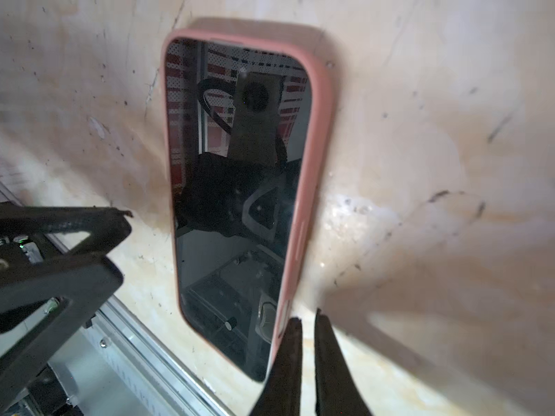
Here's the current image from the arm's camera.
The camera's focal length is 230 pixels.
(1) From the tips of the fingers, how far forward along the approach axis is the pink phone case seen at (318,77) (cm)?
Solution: 1.3 centimetres
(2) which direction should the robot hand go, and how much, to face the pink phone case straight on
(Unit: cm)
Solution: right 0.4 centimetres and up 8.8 centimetres
